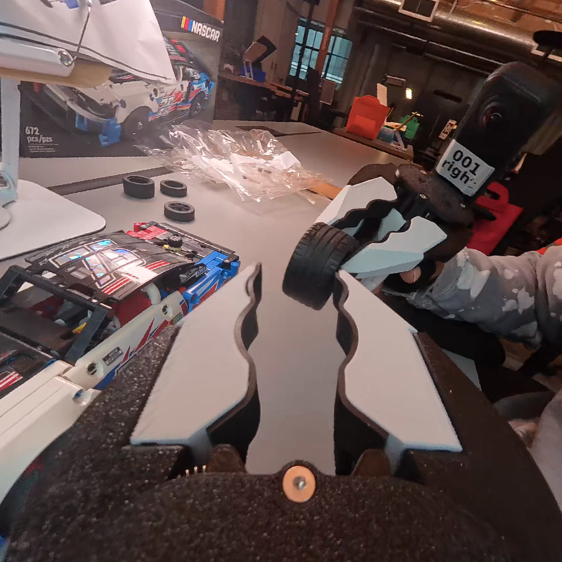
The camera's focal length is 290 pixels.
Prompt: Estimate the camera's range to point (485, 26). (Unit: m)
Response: 4.914

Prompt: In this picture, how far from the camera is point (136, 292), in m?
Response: 0.213

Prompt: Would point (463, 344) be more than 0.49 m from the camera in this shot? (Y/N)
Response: N

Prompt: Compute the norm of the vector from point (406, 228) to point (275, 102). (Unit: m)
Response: 4.566

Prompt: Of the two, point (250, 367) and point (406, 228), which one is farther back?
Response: point (406, 228)

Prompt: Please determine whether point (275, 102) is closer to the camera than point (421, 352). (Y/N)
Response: N

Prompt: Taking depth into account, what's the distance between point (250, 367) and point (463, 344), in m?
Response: 0.342

